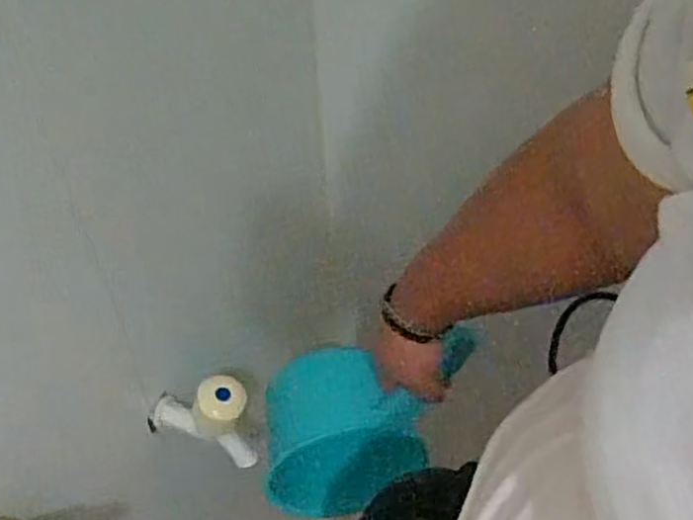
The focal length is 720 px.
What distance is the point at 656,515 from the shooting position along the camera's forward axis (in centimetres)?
19.0

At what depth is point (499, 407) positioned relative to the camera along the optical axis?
1.879 ft

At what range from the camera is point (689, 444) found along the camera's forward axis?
18.0cm

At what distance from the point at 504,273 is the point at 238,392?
0.227 m

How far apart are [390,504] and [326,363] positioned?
21.0 centimetres

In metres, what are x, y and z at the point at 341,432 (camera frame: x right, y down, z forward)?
(-0.004, 0.151, 0.631)

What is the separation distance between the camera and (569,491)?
0.946ft

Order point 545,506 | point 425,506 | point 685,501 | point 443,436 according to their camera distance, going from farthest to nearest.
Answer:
point 443,436, point 425,506, point 545,506, point 685,501

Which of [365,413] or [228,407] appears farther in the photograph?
[365,413]

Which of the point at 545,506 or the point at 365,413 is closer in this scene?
the point at 545,506

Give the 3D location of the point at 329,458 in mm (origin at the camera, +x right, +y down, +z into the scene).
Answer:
(-15, 177, 645)

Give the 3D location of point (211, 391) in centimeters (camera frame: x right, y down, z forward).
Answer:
(-10.6, 10.3, 56.3)

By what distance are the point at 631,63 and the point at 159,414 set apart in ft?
1.573

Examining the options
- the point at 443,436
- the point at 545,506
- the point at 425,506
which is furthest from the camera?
the point at 443,436

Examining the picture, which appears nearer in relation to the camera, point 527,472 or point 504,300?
point 527,472

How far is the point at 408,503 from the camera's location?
0.464m

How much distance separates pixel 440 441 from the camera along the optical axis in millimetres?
631

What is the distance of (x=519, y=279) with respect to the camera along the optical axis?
0.481 metres

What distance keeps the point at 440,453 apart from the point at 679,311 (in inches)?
18.33

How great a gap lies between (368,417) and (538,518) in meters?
0.342

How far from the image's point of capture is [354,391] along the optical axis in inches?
25.45

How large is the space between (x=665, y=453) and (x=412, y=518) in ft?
0.974

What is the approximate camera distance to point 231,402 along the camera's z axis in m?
0.559
